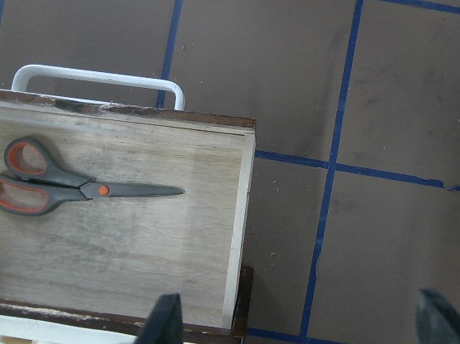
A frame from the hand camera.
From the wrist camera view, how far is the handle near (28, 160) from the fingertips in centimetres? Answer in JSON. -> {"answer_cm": 36.0}
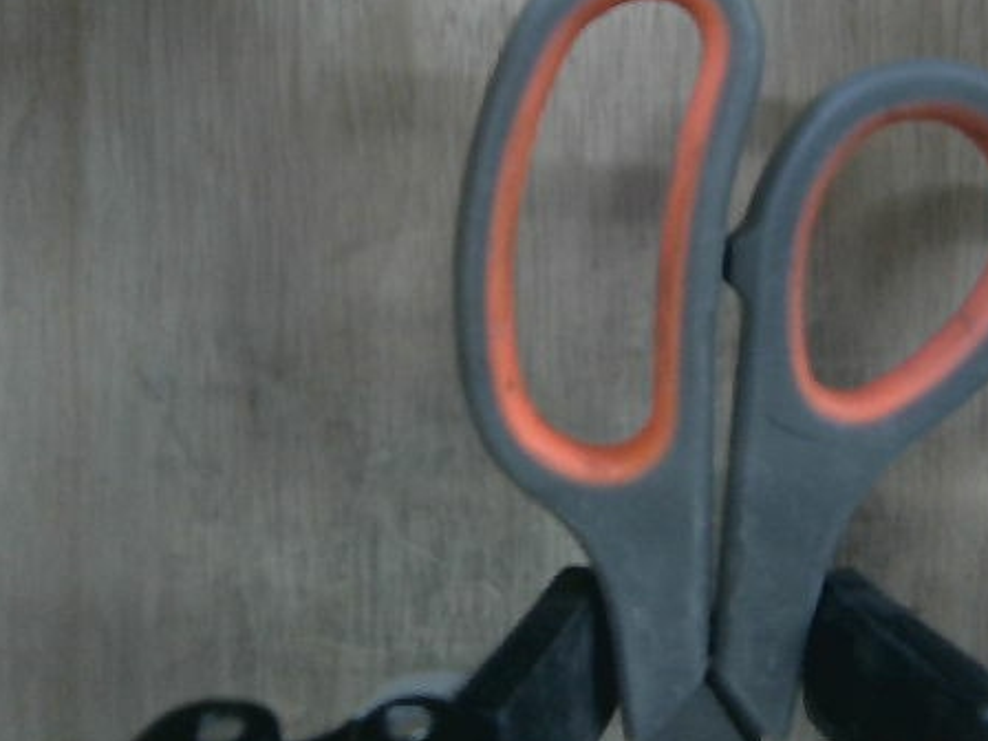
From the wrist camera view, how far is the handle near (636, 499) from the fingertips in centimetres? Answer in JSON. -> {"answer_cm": 3.9}
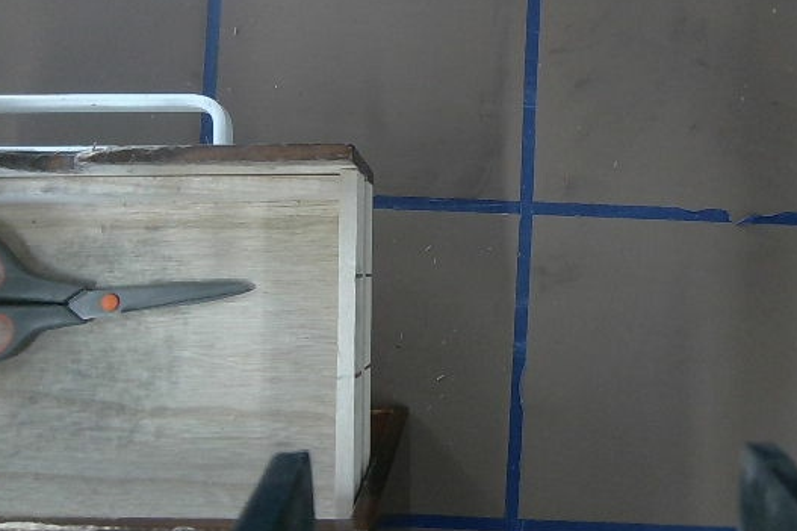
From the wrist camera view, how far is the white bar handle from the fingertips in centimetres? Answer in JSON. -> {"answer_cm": 36.0}
